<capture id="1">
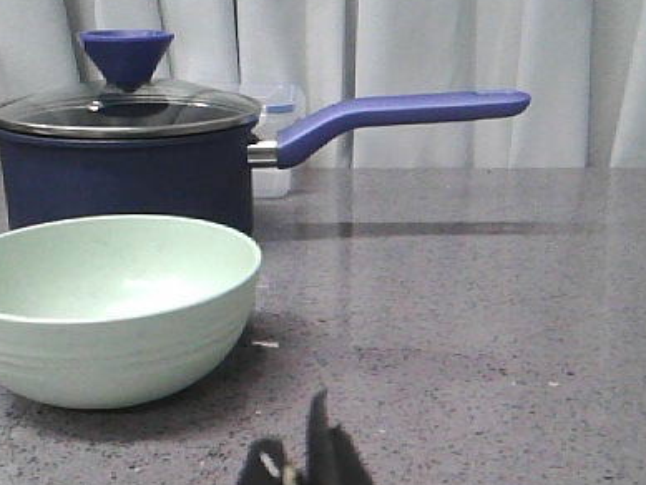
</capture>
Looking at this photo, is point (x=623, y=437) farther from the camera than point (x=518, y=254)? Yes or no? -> No
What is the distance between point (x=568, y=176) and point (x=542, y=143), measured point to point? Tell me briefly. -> approx 6.2 cm
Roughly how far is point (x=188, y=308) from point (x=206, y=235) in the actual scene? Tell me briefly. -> Straight line: 10.8 cm.
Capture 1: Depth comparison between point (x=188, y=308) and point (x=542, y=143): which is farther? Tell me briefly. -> Looks like point (x=542, y=143).
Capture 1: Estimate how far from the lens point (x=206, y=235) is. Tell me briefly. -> It's about 39.9 cm away.
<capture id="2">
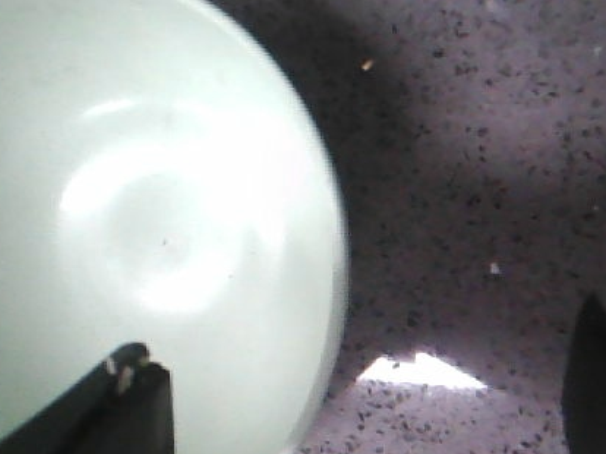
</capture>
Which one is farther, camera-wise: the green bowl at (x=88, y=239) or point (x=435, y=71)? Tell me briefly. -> The green bowl at (x=88, y=239) is farther.
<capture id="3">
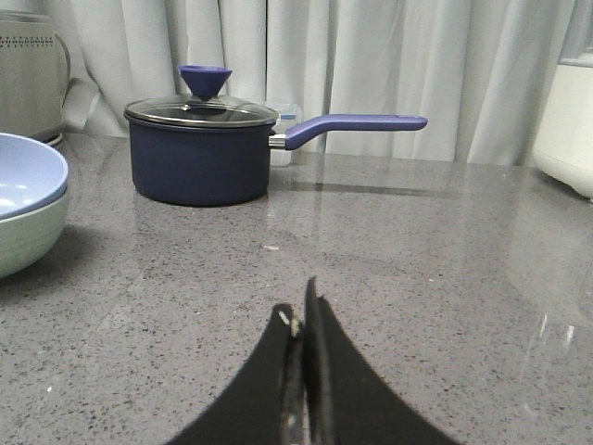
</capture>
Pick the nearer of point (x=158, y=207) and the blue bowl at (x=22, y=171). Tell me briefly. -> The blue bowl at (x=22, y=171), it seems.
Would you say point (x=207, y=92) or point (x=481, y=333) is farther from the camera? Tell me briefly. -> point (x=207, y=92)
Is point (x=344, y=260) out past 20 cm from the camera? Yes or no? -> Yes
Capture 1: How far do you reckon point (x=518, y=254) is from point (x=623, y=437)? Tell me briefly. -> 21.9 cm
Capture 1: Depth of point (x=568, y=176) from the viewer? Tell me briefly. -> Approximately 71.7 cm.
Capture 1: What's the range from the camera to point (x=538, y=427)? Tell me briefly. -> Estimated at 31.4 cm.
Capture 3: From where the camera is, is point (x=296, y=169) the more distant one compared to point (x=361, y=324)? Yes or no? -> Yes
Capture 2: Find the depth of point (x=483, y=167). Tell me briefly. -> Close to 18.3 cm.
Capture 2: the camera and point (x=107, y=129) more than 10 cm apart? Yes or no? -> Yes
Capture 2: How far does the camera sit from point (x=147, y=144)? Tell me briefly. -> That's 21.2 cm.
